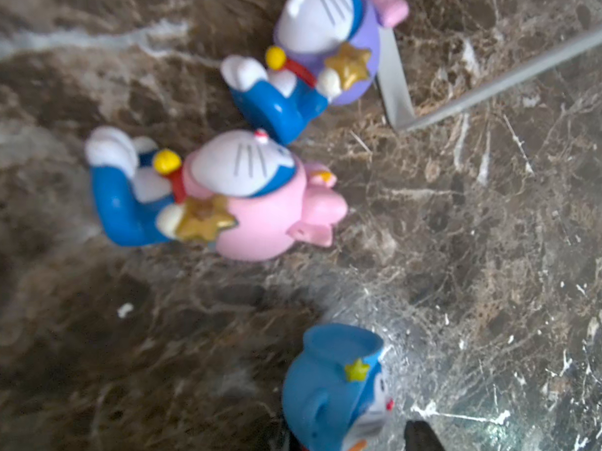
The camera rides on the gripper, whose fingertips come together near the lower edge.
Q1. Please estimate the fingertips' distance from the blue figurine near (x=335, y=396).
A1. Approximately 2.5 centimeters.

